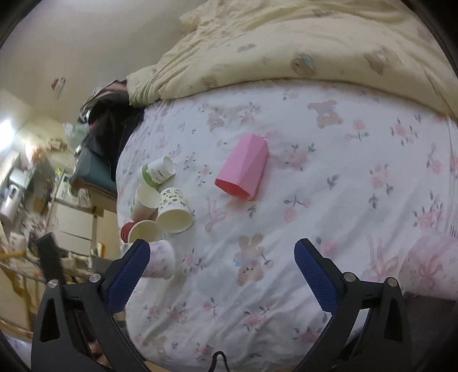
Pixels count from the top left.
The length of the floral paper cup @ [174, 216] is about 9 cm.
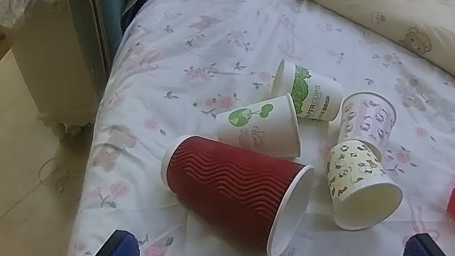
The length of the red ribbed paper cup @ [252, 196] is about 14 cm.
